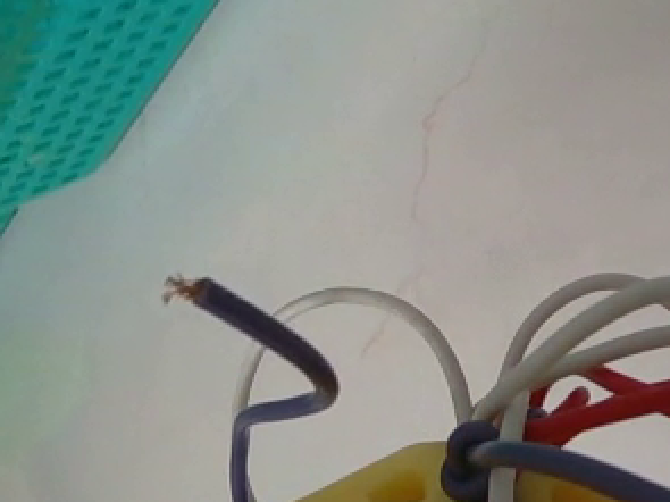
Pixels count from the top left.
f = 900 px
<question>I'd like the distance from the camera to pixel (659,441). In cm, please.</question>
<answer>21.5 centimeters</answer>
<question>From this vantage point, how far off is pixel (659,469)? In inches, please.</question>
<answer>8.5 inches</answer>
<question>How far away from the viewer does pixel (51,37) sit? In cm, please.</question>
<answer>26.9 centimeters</answer>
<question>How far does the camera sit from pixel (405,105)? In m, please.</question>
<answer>0.261 meters</answer>
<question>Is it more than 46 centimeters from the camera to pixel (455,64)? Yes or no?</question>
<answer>no</answer>
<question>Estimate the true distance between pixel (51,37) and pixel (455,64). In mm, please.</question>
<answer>118 millimeters</answer>
